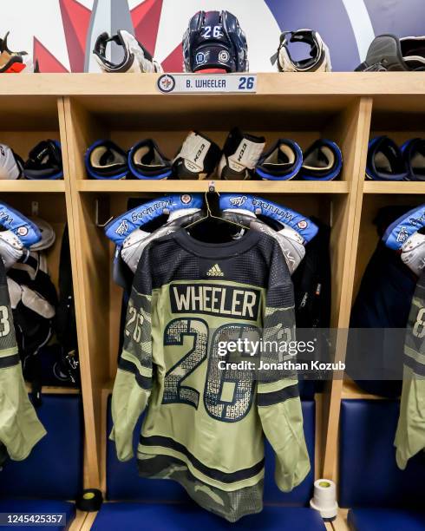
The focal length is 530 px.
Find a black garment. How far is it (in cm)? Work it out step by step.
Location: (381, 311)
Endpoints: (372, 392), (391, 206)
Size in the image = sqrt((391 - 372)^2 + (392 - 206)^2) = 187 px
Physical size: about 64.1 cm
Depth = focal length * physical size / size in the image = 530 * 64.1 / 187 = 181.7 cm
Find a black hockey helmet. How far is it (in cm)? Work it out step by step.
Location: (214, 43)
Endpoints: (185, 33), (247, 55)
Size in the image = sqrt((247 - 185)^2 + (55 - 33)^2) = 66 px
Physical size: about 20.5 cm
Depth = focal length * physical size / size in the image = 530 * 20.5 / 66 = 164.6 cm
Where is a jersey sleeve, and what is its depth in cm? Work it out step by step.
Location: (281, 383)
Endpoints: (276, 246), (286, 491)
Size in the image = sqrt((286 - 276)^2 + (491 - 246)^2) = 245 px
Physical size: about 71.4 cm
Depth = focal length * physical size / size in the image = 530 * 71.4 / 245 = 154.5 cm
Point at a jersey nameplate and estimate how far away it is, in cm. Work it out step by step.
Location: (206, 83)
Endpoints: (156, 84), (256, 82)
Size in the image = sqrt((256 - 156)^2 + (84 - 82)^2) = 100 px
Physical size: about 29.3 cm
Depth = focal length * physical size / size in the image = 530 * 29.3 / 100 = 155.3 cm
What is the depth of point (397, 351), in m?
1.786
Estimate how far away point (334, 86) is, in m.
1.555
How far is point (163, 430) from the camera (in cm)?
168.5
